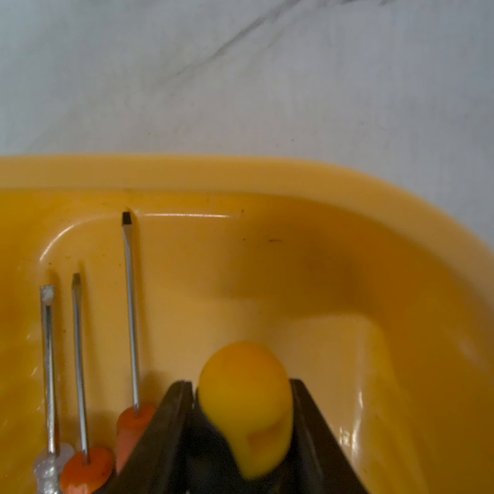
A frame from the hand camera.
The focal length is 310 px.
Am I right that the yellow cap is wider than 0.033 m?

no

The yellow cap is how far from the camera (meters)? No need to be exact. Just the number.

0.07

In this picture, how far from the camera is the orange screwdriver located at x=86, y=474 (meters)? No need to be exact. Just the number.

0.12

